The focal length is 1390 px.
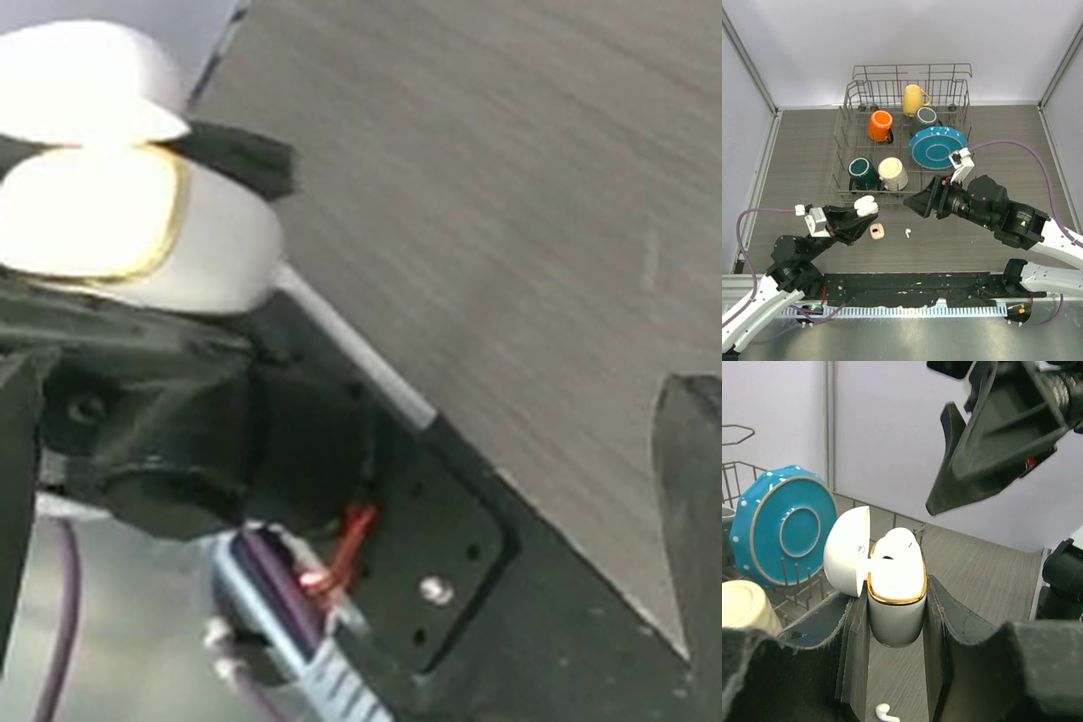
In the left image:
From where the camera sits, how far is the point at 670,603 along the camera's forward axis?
467mm

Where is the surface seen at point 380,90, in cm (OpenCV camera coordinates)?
(0.9, -12.5, 63.0)

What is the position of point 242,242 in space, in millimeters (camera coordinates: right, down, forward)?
(-18, -19, 213)

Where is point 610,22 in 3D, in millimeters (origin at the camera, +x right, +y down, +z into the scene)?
(98, -133, 536)

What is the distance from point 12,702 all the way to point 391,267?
32.4 cm

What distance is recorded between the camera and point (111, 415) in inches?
11.07

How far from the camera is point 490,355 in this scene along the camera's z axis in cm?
54.8

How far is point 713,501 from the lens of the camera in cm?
12.9

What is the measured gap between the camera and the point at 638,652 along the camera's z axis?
0.472 m

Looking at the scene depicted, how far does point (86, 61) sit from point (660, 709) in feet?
1.087

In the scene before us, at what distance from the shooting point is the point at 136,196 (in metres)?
0.208

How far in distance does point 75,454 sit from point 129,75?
0.357 ft

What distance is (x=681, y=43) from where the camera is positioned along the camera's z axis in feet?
1.670

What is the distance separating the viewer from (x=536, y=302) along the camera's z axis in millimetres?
536

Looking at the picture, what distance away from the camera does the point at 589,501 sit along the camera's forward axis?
0.499 metres
